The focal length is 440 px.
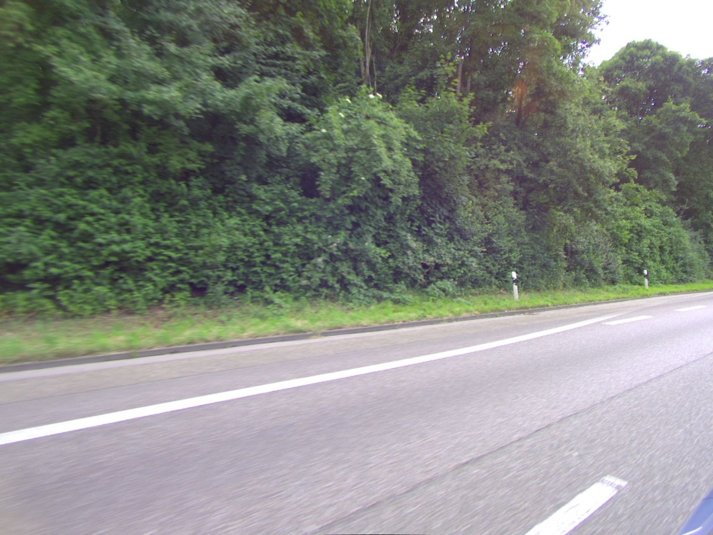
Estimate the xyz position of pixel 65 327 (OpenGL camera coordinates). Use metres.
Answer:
(-5.29, -1.05, -8.34)

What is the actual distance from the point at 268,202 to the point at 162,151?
2.82 m

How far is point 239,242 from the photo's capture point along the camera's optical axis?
35.5 feet

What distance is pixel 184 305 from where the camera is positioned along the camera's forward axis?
10212mm

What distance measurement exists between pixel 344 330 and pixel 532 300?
8.75 m

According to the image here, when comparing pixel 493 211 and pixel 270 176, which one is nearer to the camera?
pixel 270 176

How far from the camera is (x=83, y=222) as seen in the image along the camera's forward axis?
956 centimetres

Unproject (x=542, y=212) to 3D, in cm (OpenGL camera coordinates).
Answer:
(895, 254, -2077)

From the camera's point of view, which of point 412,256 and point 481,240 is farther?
point 481,240

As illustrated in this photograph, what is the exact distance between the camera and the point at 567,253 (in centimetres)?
2295

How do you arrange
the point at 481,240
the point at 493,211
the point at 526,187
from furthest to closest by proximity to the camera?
the point at 526,187 → the point at 493,211 → the point at 481,240

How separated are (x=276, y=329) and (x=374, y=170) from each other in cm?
607

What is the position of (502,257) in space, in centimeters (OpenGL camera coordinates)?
(600, 41, -1787)

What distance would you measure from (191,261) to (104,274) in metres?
1.82

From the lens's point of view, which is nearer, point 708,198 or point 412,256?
point 412,256

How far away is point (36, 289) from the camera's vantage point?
8825 mm

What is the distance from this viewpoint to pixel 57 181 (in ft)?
31.5

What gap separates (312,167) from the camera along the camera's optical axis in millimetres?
13780

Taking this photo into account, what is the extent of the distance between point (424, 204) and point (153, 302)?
9294 millimetres

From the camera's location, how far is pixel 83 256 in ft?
31.3

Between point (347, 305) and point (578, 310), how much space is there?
7.83 m

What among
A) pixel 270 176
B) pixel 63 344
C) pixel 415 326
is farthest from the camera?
pixel 270 176

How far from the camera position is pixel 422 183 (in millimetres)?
15429
